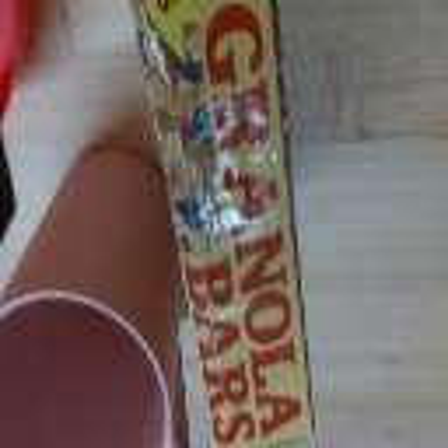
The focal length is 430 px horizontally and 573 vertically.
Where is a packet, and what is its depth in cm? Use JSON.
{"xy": [236, 229], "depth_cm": 11.5}
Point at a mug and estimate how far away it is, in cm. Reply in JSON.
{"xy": [89, 334], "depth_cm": 22.0}
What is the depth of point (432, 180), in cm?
22.2
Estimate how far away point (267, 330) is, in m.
0.123
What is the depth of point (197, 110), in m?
0.107
